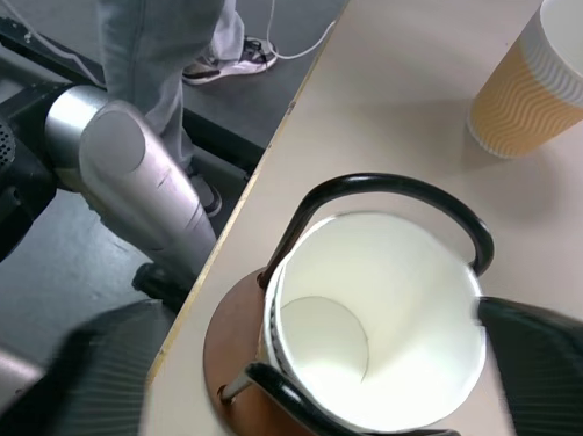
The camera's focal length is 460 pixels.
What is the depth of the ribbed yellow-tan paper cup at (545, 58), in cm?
26.5
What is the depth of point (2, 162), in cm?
36.2
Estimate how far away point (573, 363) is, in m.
0.071
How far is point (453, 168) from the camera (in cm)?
31.5
